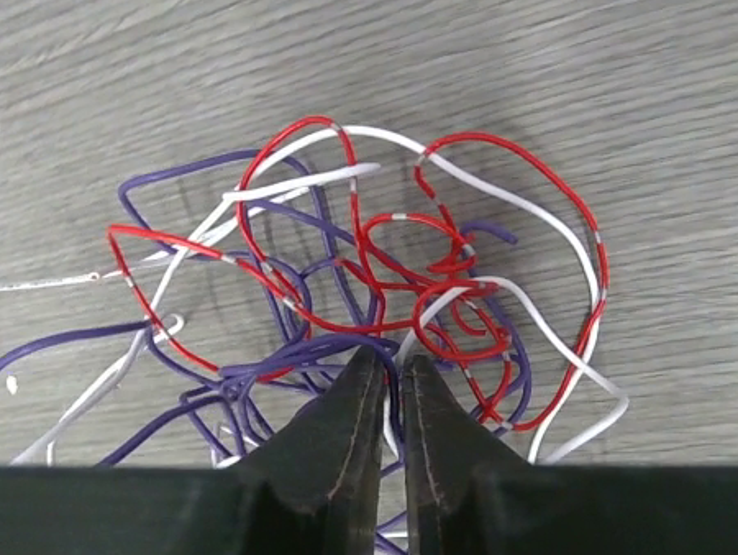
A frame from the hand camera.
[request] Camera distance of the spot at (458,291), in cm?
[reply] Depth: 15.3 cm.
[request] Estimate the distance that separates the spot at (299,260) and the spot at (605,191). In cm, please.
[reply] approx 7.9 cm
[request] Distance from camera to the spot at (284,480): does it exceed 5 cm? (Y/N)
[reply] Y.
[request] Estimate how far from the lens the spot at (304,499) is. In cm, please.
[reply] Roughly 6.8 cm from the viewpoint.
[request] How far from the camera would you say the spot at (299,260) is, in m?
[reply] It's about 0.172 m away.
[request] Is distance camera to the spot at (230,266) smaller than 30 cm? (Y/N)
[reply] Y.
